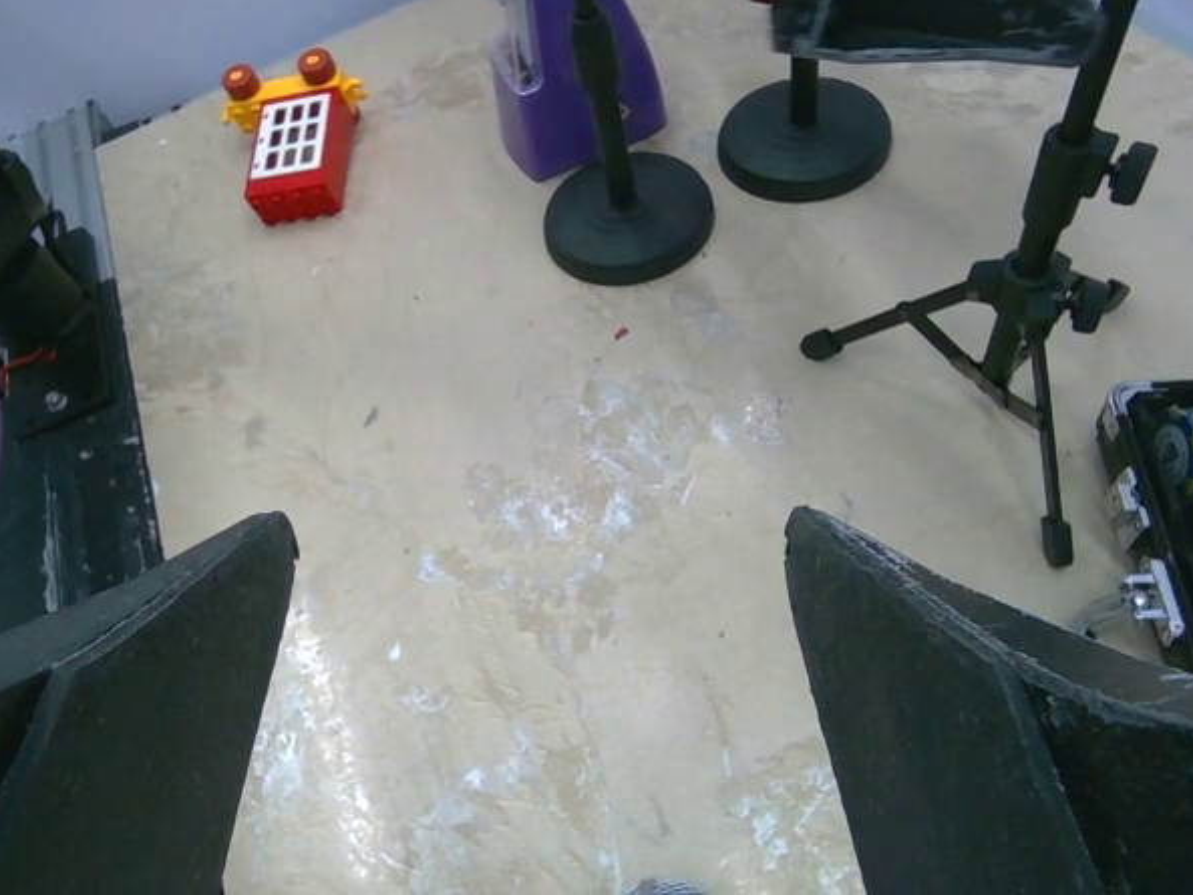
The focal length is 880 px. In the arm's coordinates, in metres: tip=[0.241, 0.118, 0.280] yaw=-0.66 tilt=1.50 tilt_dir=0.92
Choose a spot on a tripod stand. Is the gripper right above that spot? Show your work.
Tripod stand: at (1025, 282)
Spot straight below the gripper: below the image
Offset right in the image ≈ 0.176 m
Offset up in the image ≈ 0.201 m
Image right, in the arm's axes = (cos(yaw), sin(yaw)) = (cos(-0.66), sin(-0.66)) = (0.790, -0.613)
Image up, in the arm's axes = (-sin(yaw), cos(yaw)) = (0.613, 0.790)
Move = offset right × image right + offset up × image up = 0.176 × (0.790, -0.613) + 0.201 × (0.613, 0.790) = (0.262, 0.051) m
Goal = tip + move = (0.241, 0.118) + (0.262, 0.051) = (0.503, 0.169) m
Length of the move = √(0.262² + 0.051²) = 0.267 m
Lined up (within 0.02 m)? 0.267 ≥ 0.02, so no
